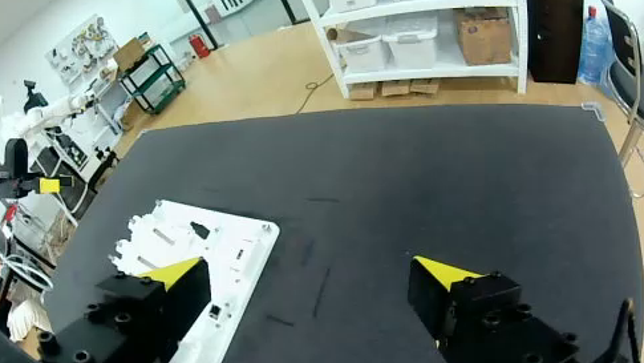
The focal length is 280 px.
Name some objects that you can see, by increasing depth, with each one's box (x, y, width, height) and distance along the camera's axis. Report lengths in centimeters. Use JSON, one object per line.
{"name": "cardboard box", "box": [454, 8, 57, 57], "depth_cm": 109.3}
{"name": "white plastic bin", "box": [382, 13, 56, 56], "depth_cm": 125.1}
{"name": "white plastic bin", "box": [333, 19, 57, 54], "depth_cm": 140.8}
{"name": "cardboard box", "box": [410, 78, 30, 16], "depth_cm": 142.0}
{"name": "cardboard box", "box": [381, 80, 29, 17], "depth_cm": 148.6}
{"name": "cardboard box", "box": [349, 82, 28, 19], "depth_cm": 160.0}
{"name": "cardboard box", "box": [113, 39, 32, 34], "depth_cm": 257.0}
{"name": "red fire extinguisher", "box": [189, 35, 21, 24], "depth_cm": 319.5}

